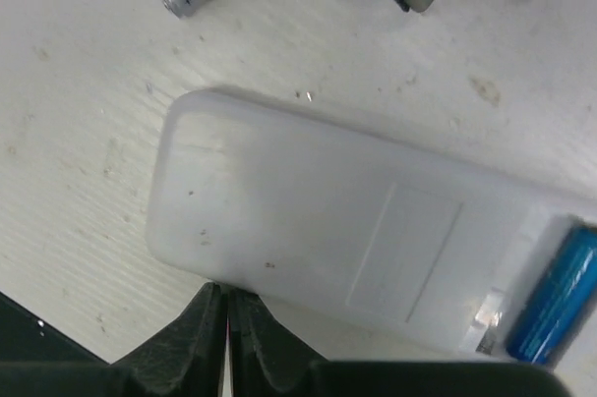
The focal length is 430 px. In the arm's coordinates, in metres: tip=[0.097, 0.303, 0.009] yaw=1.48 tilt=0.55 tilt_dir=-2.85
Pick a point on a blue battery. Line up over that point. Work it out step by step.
Blue battery: at (587, 251)
Going straight down, the gripper lands at: (228, 285)
Gap right in the picture ~ 0.104 m
Gap up in the picture ~ 0.025 m
Picture right, in the arm's axes = (cos(yaw), sin(yaw)) = (cos(1.48), sin(1.48)) = (0.091, 0.996)
Picture up, in the arm's axes = (-sin(yaw), cos(yaw)) = (-0.996, 0.091)
Move = gap right * picture right + gap up * picture up = 0.104 * (0.091, 0.996) + 0.025 * (-0.996, 0.091) = (-0.015, 0.106) m
Goal = tip + move = (0.097, 0.303) + (-0.015, 0.106) = (0.082, 0.409) m
Length of the move = sqrt((-0.015)**2 + 0.106**2) = 0.107 m
Lined up to begin with (within 0.02 m)? 0.107 >= 0.02, so no
